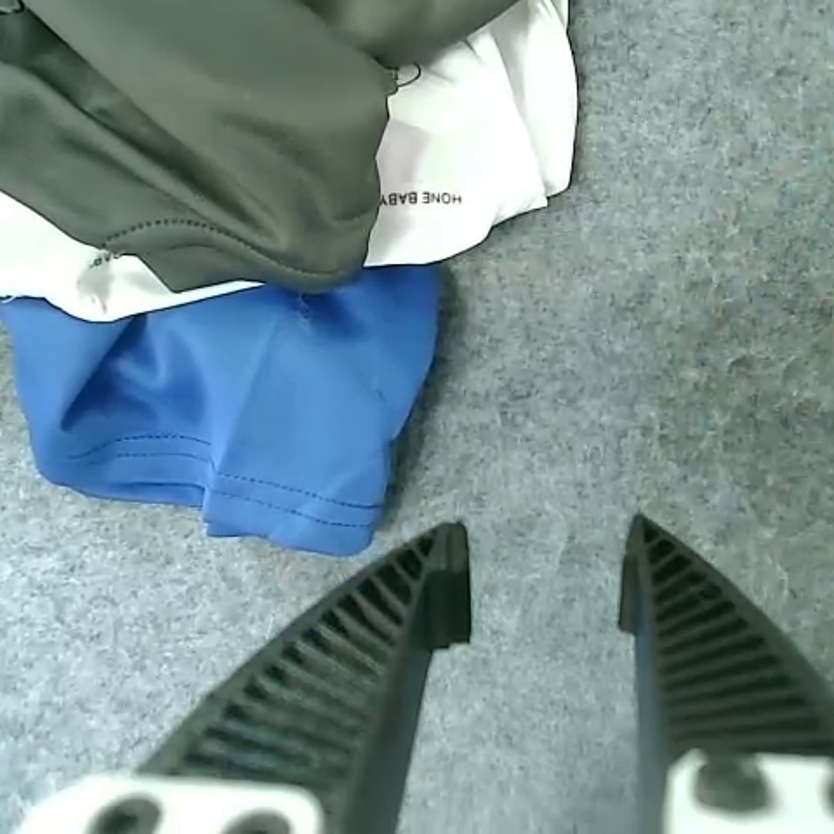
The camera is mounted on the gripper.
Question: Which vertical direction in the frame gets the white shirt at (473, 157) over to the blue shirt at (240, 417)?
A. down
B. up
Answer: A.

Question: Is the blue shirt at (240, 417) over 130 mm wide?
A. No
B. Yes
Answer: A.

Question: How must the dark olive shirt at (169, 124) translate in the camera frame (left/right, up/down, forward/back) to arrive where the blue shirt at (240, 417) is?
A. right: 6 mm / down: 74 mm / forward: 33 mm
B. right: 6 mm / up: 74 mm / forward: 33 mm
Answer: A.

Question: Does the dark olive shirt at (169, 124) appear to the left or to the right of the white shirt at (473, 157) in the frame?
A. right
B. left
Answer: B.

